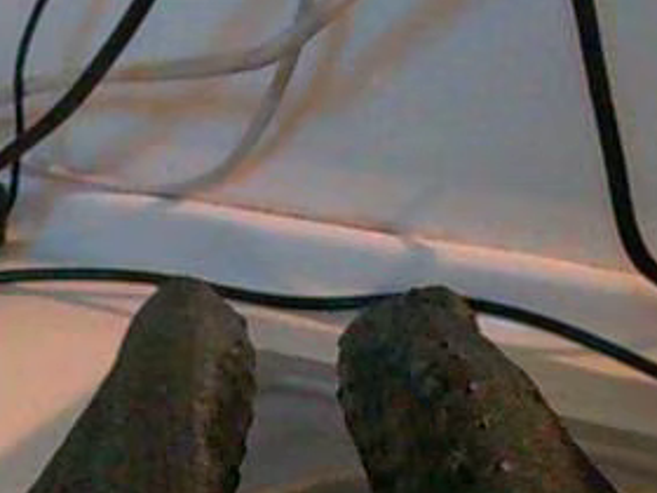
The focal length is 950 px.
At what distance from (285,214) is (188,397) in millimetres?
330

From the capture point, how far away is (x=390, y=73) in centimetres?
37.2

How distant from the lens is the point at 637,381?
360 mm

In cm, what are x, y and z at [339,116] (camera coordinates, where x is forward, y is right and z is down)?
(38.4, 0.3, -5.3)

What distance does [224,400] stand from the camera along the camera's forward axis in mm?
81

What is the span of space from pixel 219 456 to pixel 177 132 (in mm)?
346

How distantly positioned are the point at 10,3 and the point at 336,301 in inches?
7.71

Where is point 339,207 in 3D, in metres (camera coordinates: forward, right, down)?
(0.398, 0.003, -0.016)

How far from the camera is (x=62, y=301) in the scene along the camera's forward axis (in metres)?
0.384

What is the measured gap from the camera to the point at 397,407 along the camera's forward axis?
8.8cm

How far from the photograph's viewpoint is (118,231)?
41.7 cm

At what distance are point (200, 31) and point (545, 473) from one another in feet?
1.103

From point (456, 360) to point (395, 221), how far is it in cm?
30.8

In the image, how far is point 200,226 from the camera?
0.407 meters

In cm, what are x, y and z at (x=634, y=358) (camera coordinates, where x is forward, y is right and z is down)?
(36.2, 11.3, 4.2)

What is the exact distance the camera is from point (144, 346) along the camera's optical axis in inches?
3.45

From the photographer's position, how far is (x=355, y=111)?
38.2cm

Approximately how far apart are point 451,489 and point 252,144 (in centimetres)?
33.4
